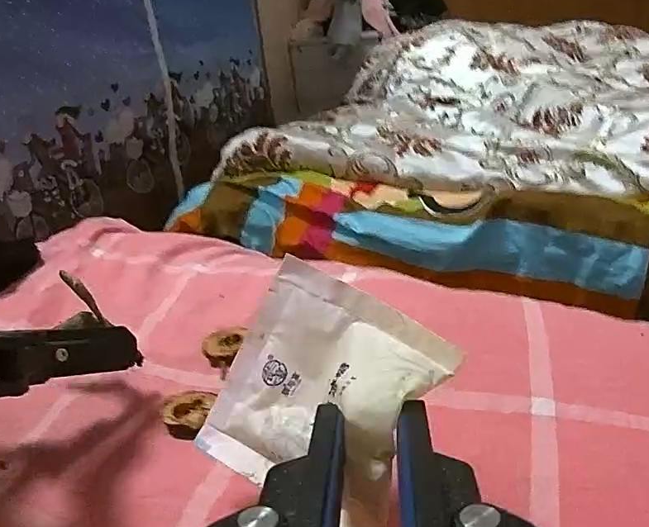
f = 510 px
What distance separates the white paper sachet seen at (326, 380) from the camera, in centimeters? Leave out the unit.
13.5
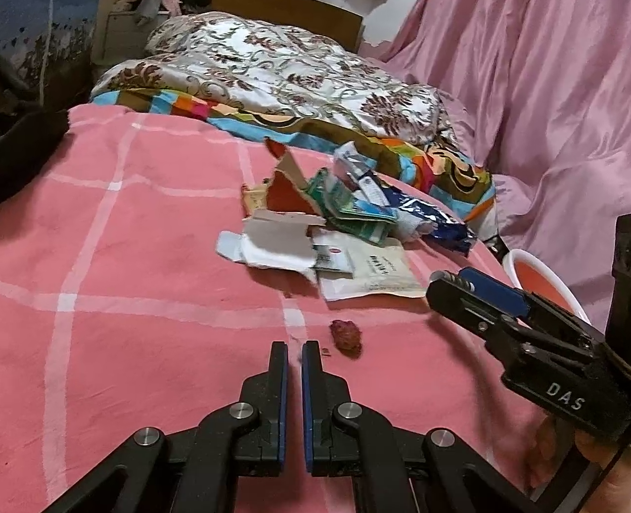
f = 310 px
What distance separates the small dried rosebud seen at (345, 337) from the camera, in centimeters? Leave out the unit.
14.3
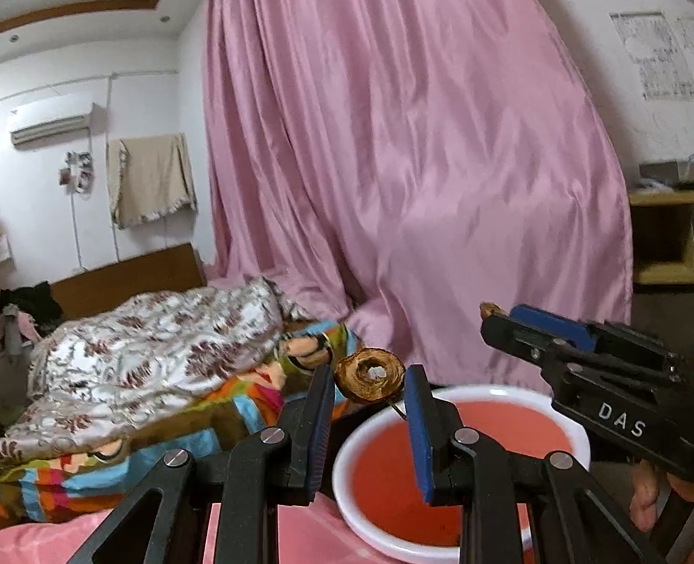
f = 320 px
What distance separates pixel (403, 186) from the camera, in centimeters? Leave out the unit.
73.7
